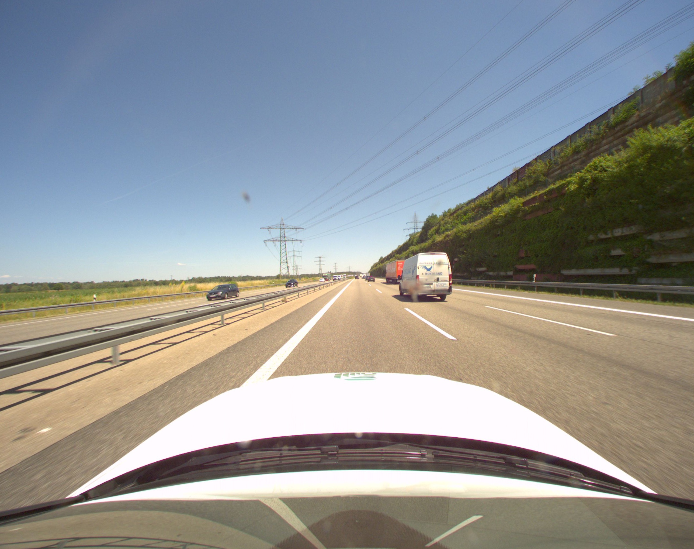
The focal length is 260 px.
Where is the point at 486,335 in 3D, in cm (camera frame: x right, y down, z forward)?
(342, 148, 634)

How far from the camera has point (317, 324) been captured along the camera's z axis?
27.8ft

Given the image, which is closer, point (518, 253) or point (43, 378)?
point (43, 378)

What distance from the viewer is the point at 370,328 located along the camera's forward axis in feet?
25.0

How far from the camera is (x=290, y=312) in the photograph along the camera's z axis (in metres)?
11.6

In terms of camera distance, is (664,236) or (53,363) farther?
(664,236)

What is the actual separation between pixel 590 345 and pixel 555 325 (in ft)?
7.08

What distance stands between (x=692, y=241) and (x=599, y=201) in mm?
6168

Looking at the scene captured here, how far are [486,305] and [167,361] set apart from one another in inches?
485

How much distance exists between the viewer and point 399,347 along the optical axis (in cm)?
555

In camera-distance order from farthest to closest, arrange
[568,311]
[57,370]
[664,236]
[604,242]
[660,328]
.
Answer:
[604,242] > [664,236] > [568,311] > [660,328] > [57,370]

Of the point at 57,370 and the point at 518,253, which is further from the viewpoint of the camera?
the point at 518,253

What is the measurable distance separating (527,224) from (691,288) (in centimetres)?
1674

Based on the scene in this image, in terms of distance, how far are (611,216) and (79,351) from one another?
2527 centimetres

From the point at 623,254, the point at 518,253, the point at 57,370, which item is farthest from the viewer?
the point at 518,253

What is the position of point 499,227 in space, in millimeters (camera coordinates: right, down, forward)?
(18382, -5606, 30963)

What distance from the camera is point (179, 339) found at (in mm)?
7021

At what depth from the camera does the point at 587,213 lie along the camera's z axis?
18604 mm

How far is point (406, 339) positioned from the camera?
20.7 ft

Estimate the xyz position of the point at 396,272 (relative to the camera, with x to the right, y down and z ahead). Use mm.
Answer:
(8345, -263, 43368)

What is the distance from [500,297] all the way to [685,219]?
8.78 m

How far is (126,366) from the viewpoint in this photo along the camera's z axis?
16.1 feet

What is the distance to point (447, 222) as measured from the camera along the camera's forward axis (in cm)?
6595
